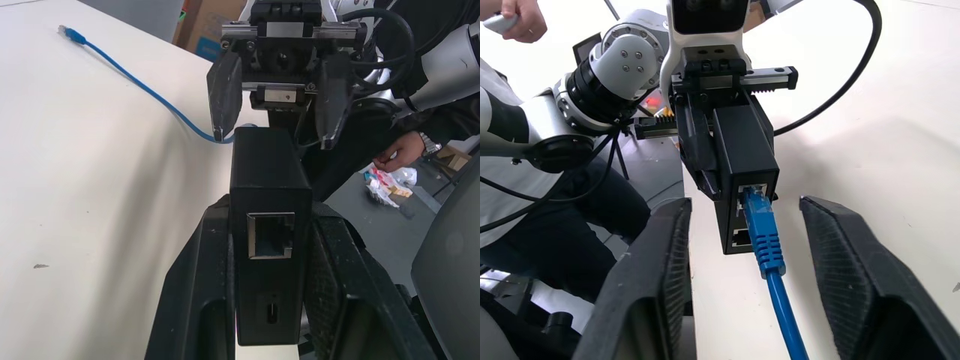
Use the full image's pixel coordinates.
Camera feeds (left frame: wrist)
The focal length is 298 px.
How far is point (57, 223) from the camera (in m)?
0.186
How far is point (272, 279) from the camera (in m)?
0.078
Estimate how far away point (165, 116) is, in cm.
34.5
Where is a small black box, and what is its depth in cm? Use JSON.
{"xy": [270, 225], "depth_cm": 7.4}
